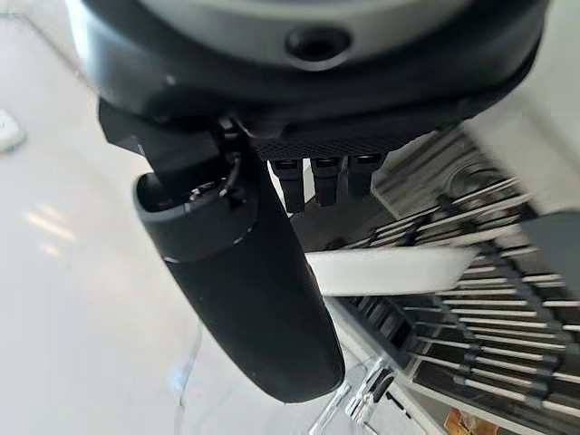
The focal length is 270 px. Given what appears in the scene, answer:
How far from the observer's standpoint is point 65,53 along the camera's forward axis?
51.7 centimetres

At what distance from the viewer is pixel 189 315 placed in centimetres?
48.4

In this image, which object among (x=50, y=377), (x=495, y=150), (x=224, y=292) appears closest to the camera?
(x=224, y=292)

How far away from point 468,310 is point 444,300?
28 millimetres

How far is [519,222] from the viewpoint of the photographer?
0.144 m

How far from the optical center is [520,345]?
0.963 ft

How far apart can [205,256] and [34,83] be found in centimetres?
67.7

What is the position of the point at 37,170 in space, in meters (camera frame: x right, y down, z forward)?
(-0.433, -0.096, 0.463)

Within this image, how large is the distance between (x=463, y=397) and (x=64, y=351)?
58.0 cm

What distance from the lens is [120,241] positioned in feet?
1.564

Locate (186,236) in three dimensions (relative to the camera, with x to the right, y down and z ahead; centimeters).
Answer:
(-2.3, 0.2, 6.0)

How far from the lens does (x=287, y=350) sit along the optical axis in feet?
0.264

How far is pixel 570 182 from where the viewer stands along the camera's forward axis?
114mm

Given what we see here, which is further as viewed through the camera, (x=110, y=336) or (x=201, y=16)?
(x=110, y=336)

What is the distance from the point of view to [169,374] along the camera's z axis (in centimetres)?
45.5

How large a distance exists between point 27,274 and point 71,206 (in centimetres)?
12.4

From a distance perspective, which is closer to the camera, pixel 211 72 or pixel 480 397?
pixel 211 72

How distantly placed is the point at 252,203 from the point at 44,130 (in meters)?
0.619

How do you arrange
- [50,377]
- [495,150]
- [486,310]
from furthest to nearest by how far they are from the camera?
[50,377] > [486,310] > [495,150]

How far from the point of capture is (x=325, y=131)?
0.204 feet

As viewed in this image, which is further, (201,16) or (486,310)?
(486,310)

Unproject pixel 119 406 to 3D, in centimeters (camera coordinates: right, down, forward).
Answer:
(-26.9, 28.3, 42.6)

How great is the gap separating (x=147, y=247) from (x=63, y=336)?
17.9 cm
